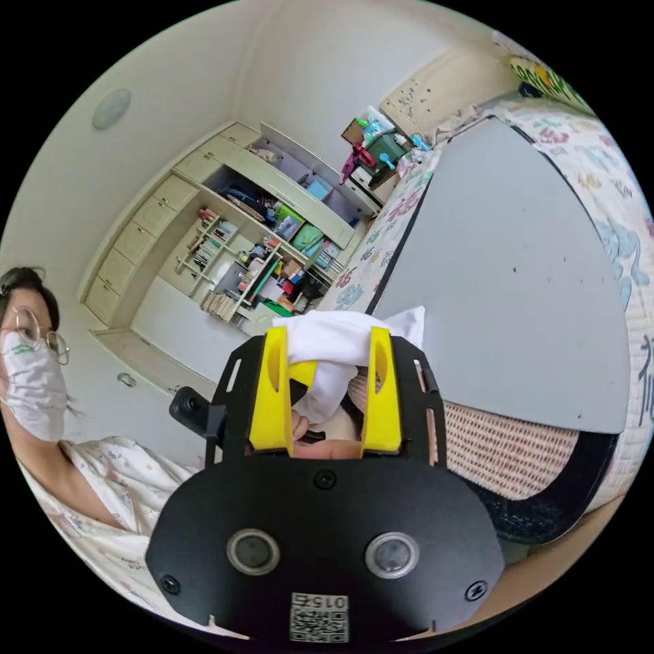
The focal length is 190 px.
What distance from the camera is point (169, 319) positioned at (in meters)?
3.147

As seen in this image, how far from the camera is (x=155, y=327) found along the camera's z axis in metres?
3.030

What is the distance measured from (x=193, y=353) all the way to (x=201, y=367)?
1.086ft

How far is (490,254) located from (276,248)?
11.462 ft

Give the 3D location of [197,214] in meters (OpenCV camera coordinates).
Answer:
(-2.760, -2.562, 3.041)

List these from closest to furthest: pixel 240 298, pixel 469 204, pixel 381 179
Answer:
pixel 469 204
pixel 381 179
pixel 240 298

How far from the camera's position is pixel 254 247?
3525 millimetres

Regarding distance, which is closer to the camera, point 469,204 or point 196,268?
point 469,204

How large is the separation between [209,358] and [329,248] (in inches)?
133.24

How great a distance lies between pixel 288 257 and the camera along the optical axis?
3577mm

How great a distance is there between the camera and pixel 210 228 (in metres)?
3.141

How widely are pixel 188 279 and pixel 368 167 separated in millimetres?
3953

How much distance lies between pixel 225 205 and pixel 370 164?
261.6 cm

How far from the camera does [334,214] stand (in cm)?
353.7

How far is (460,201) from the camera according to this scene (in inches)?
28.09

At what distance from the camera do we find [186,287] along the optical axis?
10.724 feet

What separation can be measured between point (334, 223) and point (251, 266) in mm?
1881

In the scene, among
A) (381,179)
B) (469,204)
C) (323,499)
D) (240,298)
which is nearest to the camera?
(323,499)

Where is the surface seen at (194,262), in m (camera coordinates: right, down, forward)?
(-2.711, -1.479, 3.213)

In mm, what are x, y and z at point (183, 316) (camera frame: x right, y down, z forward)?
(-2919, -380, 3256)

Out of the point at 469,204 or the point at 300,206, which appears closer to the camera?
the point at 469,204

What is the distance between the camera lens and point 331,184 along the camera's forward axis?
131.85 inches

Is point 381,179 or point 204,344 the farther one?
point 204,344
